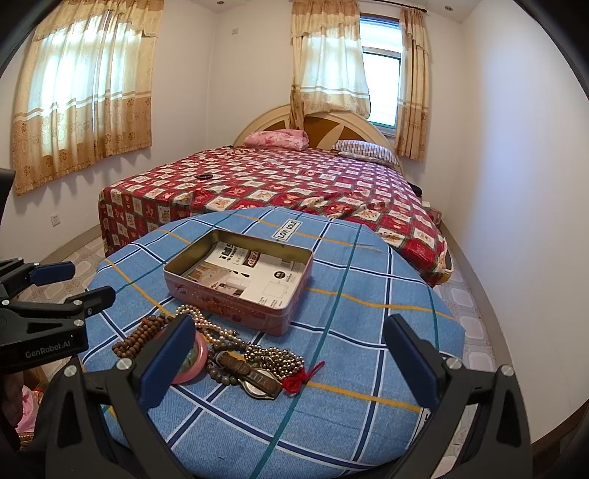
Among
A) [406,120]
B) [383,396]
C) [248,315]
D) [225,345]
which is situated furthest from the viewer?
[406,120]

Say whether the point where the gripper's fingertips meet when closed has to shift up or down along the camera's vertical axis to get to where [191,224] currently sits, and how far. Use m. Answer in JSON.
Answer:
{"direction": "up", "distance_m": 0.100}

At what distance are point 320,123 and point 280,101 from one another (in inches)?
21.37

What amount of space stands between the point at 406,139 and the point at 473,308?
1.69m

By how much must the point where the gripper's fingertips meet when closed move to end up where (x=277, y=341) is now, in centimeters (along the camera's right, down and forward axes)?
(-1.4, 7.7, 14.0)

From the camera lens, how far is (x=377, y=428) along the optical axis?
0.16 meters

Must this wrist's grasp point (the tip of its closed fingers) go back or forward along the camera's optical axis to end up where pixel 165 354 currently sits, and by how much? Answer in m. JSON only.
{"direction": "back", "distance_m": 0.057}

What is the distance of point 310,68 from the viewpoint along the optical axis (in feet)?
6.01

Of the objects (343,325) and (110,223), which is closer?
(343,325)

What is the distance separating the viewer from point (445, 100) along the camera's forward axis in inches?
59.65

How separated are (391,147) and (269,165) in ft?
4.93

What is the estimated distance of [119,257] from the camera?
36.3 centimetres

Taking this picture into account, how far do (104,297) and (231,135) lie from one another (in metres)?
2.86

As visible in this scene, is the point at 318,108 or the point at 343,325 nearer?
the point at 343,325

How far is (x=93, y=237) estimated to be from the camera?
151.6 centimetres

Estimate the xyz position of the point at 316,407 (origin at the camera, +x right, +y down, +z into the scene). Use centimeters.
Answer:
(2.9, 15.6, 18.4)

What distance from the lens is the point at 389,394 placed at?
0.615 feet

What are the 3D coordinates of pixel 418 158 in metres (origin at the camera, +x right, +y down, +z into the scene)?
(1.363, -0.964, 1.908)

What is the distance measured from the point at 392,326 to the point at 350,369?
0.550 ft

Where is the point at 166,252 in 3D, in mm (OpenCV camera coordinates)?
(-239, 2, 404)

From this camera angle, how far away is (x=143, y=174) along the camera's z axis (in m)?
1.07

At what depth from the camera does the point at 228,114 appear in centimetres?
239.2

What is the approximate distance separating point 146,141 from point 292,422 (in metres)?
2.48

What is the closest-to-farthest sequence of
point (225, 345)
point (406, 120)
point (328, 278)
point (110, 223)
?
point (225, 345) < point (328, 278) < point (110, 223) < point (406, 120)

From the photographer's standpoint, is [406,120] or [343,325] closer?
[343,325]

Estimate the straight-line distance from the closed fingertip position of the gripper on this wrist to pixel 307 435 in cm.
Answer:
13.6

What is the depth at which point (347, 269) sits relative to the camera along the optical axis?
1.303 feet
